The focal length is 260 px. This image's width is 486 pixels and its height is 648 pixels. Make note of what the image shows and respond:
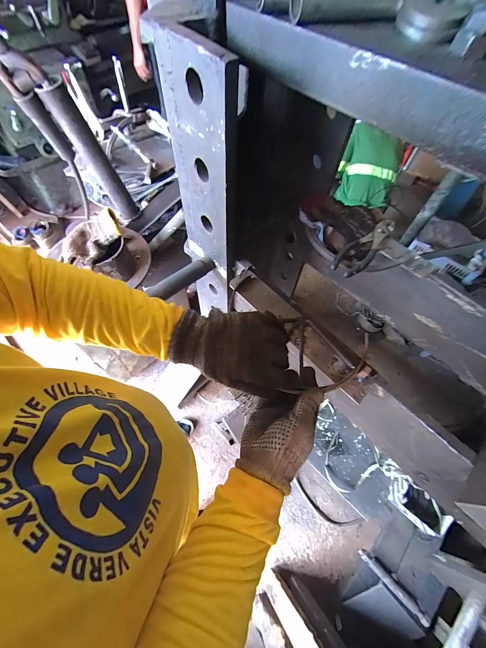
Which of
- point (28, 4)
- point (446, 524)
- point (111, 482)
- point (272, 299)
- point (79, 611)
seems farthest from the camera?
point (28, 4)

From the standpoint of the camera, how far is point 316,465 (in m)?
0.834

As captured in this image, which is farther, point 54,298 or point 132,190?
point 132,190

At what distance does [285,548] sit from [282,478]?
104.7cm

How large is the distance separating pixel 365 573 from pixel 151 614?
107.8 cm

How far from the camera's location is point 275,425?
320 mm

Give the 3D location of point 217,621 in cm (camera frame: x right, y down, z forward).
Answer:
(-2.2, 25.6, 22.6)

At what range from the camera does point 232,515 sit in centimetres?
27.6

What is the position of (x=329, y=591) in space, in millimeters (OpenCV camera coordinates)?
(312, 969, 951)

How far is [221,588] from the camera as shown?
240 mm

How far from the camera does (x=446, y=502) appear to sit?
446mm

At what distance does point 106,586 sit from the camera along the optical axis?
0.178m

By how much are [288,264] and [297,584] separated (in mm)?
1111

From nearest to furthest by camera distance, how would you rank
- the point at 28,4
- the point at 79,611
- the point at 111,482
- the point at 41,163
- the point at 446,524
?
1. the point at 79,611
2. the point at 111,482
3. the point at 446,524
4. the point at 28,4
5. the point at 41,163

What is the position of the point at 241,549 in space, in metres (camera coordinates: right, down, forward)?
(-0.002, 0.222, 0.258)

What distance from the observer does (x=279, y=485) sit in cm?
28.9

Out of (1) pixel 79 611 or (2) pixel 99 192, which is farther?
(2) pixel 99 192

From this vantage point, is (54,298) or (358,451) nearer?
(54,298)

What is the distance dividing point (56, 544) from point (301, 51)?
46.8cm

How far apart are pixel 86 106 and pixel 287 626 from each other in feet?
5.565

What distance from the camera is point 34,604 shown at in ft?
0.443

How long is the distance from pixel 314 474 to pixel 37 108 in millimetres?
1439

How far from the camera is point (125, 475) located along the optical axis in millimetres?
238
